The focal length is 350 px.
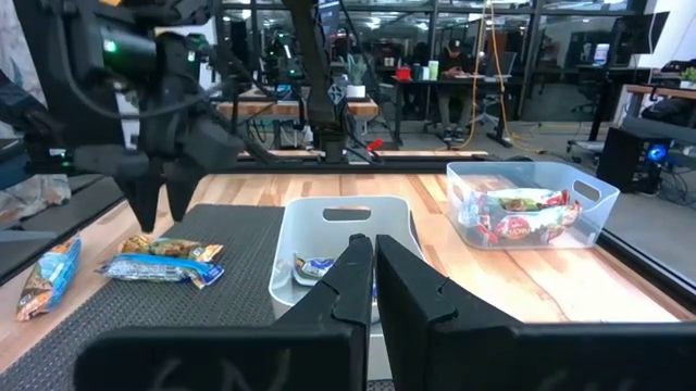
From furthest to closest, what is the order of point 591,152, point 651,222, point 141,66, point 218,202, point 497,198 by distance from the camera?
point 591,152
point 651,222
point 218,202
point 497,198
point 141,66

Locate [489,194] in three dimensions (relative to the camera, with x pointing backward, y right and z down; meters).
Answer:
(-0.449, 0.182, 0.000)

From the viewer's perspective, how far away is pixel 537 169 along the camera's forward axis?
58.2cm

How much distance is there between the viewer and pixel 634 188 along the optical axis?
2851 mm

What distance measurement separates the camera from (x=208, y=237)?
492 millimetres

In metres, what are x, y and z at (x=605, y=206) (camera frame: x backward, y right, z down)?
(-0.457, 0.337, 0.015)

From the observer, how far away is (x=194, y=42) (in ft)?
1.262

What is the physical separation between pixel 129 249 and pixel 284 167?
1.250ft

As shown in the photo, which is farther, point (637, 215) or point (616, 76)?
point (616, 76)

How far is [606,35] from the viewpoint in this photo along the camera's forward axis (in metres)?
3.528

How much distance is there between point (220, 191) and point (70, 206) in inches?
109.10

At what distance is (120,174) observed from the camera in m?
0.319

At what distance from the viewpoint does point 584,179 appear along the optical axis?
0.515m

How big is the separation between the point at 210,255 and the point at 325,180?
34.3 cm

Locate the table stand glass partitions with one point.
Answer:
(380, 32)

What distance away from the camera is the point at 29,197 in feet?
8.371

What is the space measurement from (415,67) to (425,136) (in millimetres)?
770

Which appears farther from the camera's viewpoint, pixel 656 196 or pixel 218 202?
pixel 656 196
